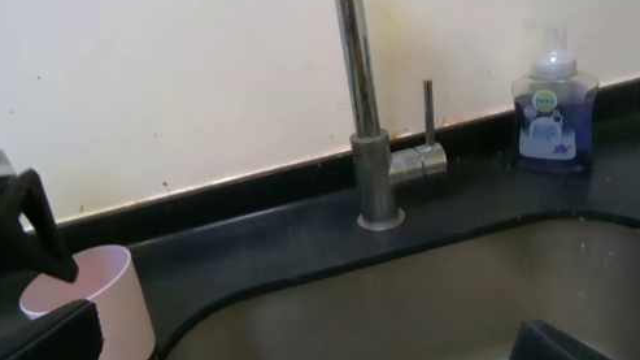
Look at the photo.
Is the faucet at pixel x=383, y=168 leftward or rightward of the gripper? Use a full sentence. The side of the gripper that the faucet at pixel x=383, y=168 is on is the right.
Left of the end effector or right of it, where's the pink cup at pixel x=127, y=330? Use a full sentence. Aligning the TCP with the pink cup at pixel x=127, y=330 requires a shift to the left.
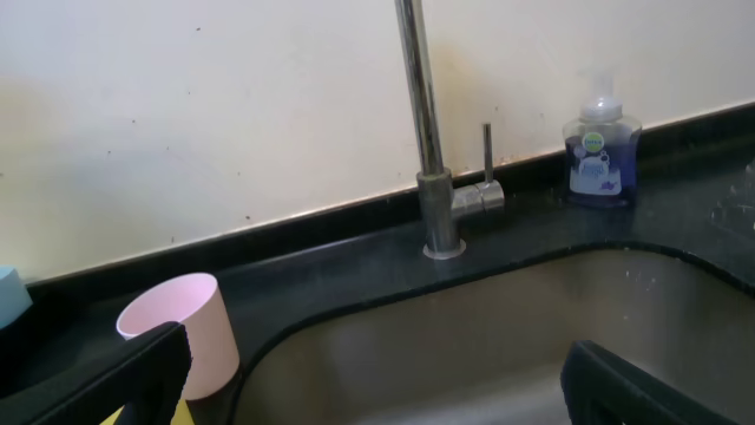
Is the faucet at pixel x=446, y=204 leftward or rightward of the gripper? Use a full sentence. The side of the gripper that the faucet at pixel x=446, y=204 is on is the right.
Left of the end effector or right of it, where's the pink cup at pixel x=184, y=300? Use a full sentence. Aligning the TCP with the pink cup at pixel x=184, y=300 requires a shift to the left.
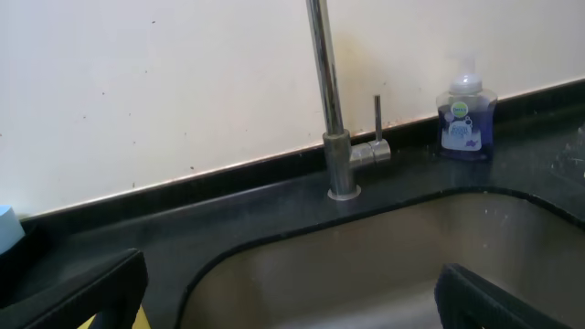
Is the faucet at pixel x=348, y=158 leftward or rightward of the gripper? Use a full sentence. The side of the gripper that the faucet at pixel x=348, y=158 is on is the right.
